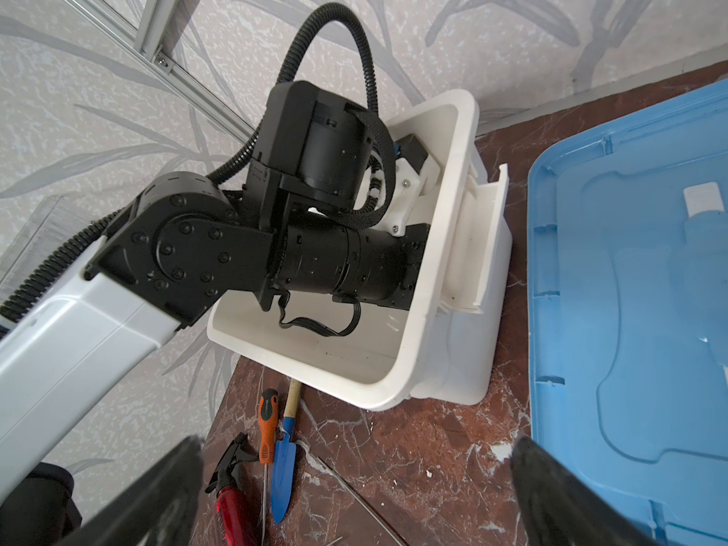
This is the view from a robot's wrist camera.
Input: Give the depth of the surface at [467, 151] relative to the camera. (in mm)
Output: roughly 215 millimetres
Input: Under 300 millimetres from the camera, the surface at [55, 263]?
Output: yes
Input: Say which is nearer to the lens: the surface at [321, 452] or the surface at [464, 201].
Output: the surface at [464, 201]
